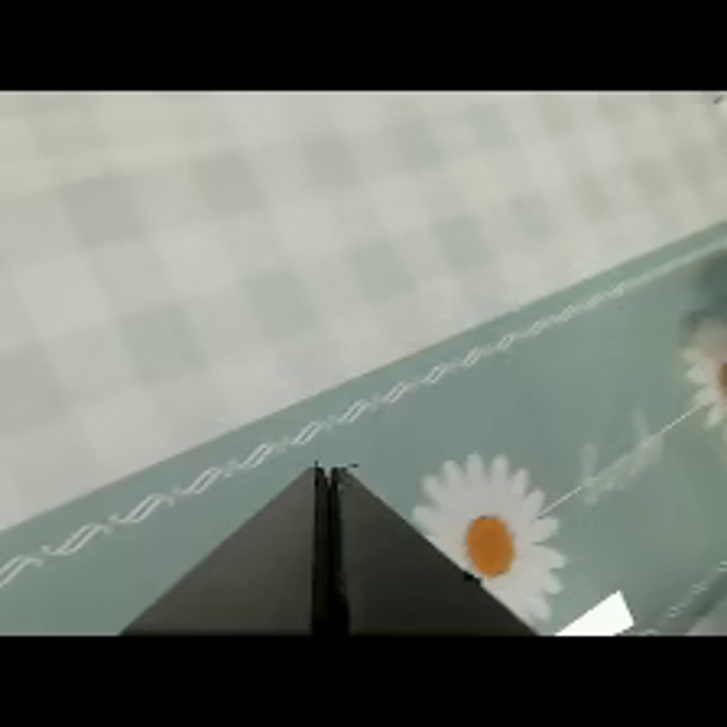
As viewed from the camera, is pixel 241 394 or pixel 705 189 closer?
pixel 241 394

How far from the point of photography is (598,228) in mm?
633

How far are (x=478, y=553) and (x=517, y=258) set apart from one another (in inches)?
8.74

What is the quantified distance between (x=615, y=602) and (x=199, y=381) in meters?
0.34

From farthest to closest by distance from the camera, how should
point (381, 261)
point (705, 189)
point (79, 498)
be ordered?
point (705, 189), point (381, 261), point (79, 498)

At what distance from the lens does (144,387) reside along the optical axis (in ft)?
1.33

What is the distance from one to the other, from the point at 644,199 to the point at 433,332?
27.9 cm

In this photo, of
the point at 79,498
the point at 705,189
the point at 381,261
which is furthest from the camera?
the point at 705,189

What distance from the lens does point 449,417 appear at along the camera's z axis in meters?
0.51

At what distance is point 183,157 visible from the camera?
45.2cm

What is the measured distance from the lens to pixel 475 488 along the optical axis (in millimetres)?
506

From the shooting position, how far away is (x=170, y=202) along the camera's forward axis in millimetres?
442

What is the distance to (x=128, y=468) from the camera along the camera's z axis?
393mm

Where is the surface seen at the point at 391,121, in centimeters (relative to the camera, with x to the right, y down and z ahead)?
(3.6, -17.6, 53.9)

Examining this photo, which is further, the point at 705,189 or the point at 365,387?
the point at 705,189

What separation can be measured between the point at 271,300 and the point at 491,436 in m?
0.18

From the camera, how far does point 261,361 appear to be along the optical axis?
0.45 meters

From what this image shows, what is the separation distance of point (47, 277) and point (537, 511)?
34.4cm

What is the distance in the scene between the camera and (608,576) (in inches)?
21.67

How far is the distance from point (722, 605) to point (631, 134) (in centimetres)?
39.9

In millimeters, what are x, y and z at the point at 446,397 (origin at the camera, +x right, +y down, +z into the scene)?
(70, 14, 512)

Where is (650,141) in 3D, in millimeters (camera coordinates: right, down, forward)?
(277, -209, 693)
